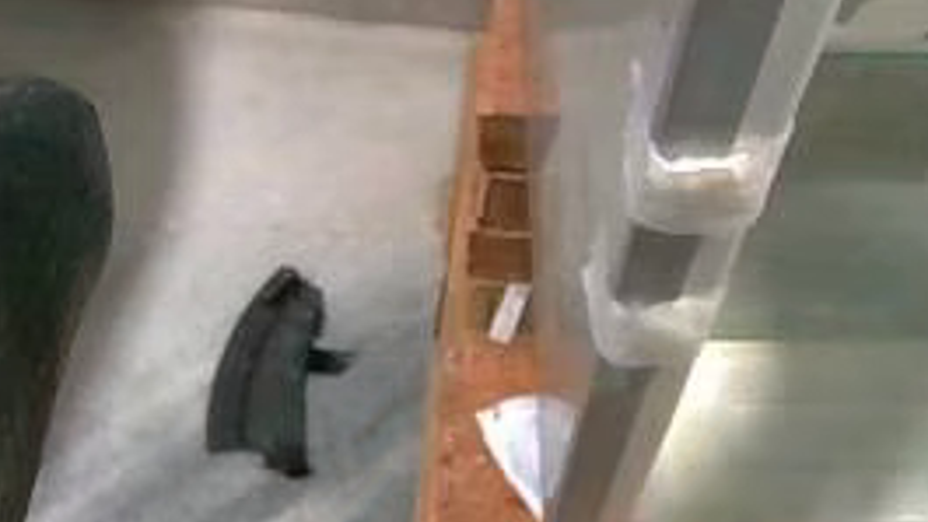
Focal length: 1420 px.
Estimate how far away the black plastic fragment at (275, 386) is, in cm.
85.5
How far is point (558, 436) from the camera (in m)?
0.536
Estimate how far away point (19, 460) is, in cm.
8.6
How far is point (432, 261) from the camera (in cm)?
90.3
